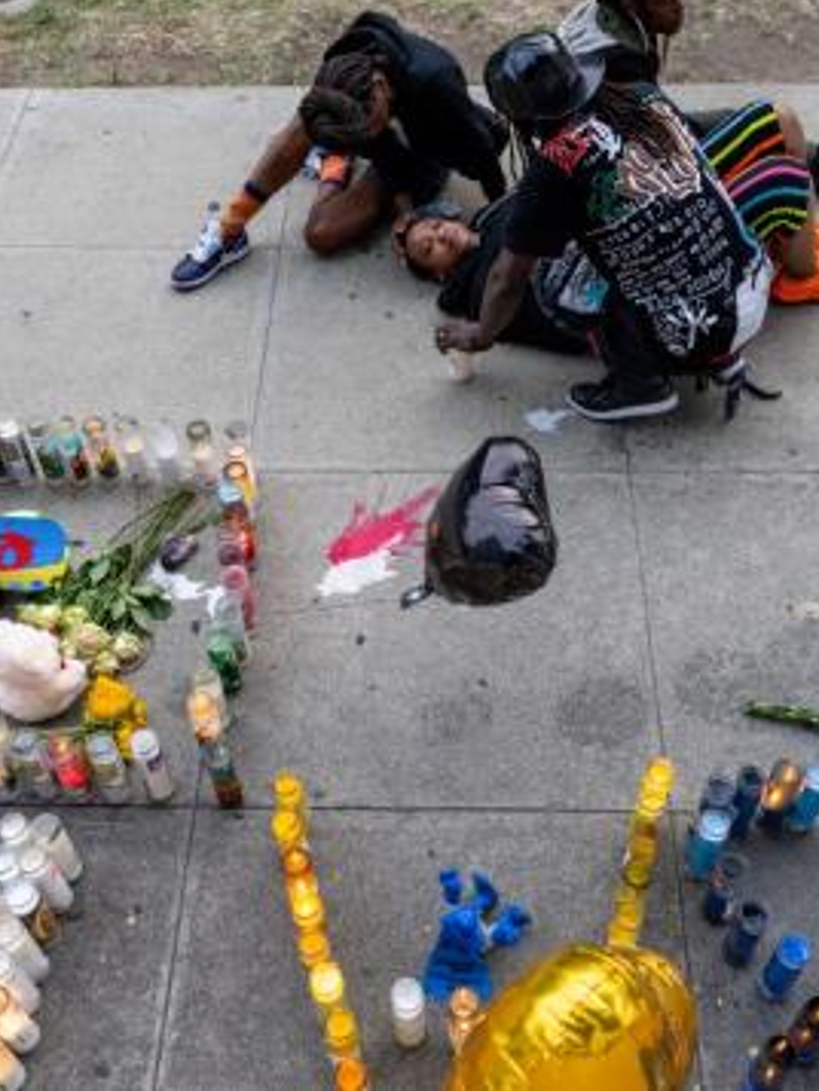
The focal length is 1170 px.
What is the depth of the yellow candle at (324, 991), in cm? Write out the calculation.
Edges: (326, 962), (326, 1014)
Actual span ≈ 12.1 cm
Span in pixels = 1014 − 962 = 52 px
Distance from the camera = focal length × actual span / span in pixels = 1170 × 12.1 / 52 = 272.2 cm
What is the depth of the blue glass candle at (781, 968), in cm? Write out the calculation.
Edges: (802, 935), (767, 1000)
Actual span ≈ 18.0 cm
Span in pixels = √((802 − 767)² + (1000 − 935)²) = 74 px
Distance from the camera = focal length × actual span / span in pixels = 1170 × 18.0 / 74 = 284.6 cm
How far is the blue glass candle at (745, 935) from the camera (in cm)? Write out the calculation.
Edges: (756, 902), (732, 968)
Actual span ≈ 17.4 cm
Span in pixels = √((756 − 732)² + (968 − 902)²) = 70 px
Distance from the camera = focal length × actual span / span in pixels = 1170 × 17.4 / 70 = 290.8 cm
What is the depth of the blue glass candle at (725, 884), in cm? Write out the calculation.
Edges: (731, 852), (712, 926)
Actual span ≈ 19.6 cm
Span in pixels = √((731 − 712)² + (926 − 852)²) = 76 px
Distance from the camera = focal length × actual span / span in pixels = 1170 × 19.6 / 76 = 301.7 cm
